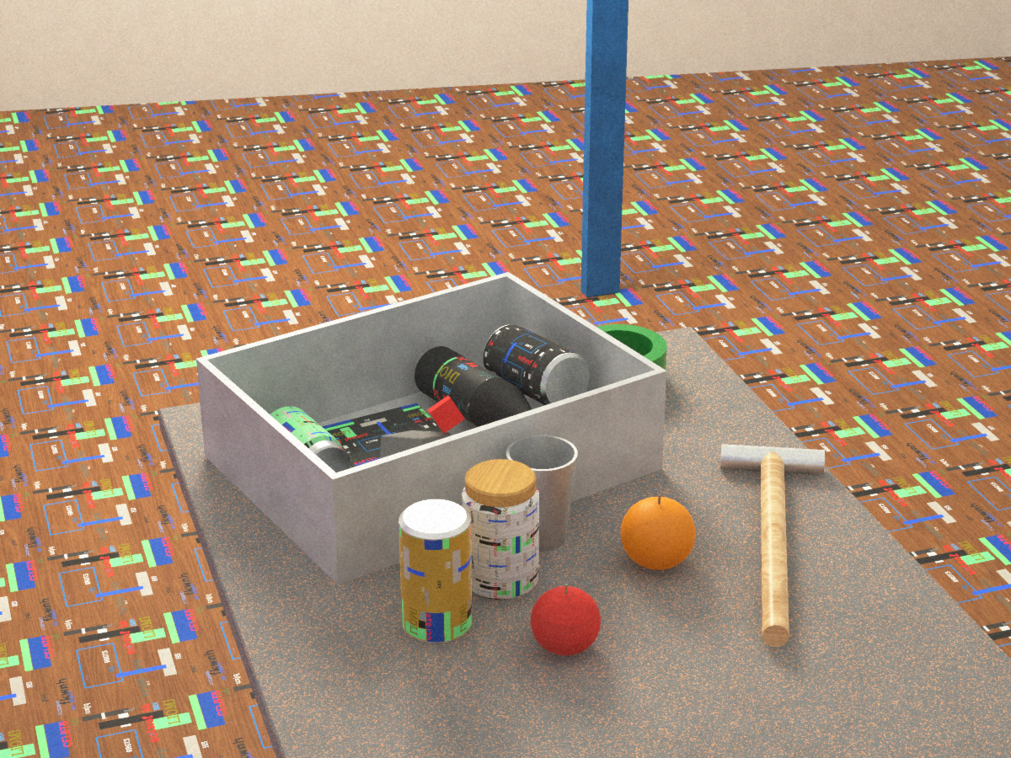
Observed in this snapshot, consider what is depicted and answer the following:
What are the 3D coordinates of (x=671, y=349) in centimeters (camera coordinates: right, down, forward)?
(20.2, -3.6, 227.1)

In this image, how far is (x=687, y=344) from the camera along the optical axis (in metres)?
2.28

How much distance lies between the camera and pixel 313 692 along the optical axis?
1671mm

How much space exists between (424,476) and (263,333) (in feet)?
6.84

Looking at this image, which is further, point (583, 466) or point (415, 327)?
point (415, 327)

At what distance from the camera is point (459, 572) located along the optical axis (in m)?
1.70

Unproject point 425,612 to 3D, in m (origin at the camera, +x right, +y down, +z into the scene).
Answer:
(-0.074, 0.215, 1.716)

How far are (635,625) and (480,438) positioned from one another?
0.24 m

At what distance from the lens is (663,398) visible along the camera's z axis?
1975mm

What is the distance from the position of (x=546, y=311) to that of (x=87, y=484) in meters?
1.47

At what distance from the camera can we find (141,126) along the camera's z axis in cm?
495.0

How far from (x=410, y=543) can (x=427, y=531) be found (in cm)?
2.1

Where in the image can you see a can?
(435, 571)

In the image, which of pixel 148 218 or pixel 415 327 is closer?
pixel 415 327

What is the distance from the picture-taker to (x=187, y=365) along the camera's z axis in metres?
3.73

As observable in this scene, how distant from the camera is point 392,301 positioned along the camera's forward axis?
3998 millimetres

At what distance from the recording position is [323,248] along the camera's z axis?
424.3 centimetres

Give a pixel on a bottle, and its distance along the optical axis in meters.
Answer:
(468, 387), 2.052 meters

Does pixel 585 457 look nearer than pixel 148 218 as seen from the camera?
Yes
